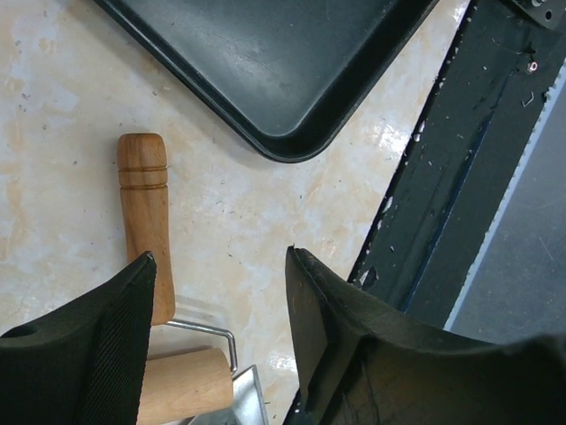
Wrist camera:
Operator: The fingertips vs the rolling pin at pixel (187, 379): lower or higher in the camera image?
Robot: Higher.
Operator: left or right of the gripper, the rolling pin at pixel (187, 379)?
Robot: left
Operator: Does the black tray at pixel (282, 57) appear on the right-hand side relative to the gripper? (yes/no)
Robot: Yes.
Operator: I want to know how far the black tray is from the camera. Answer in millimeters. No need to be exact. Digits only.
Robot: 266
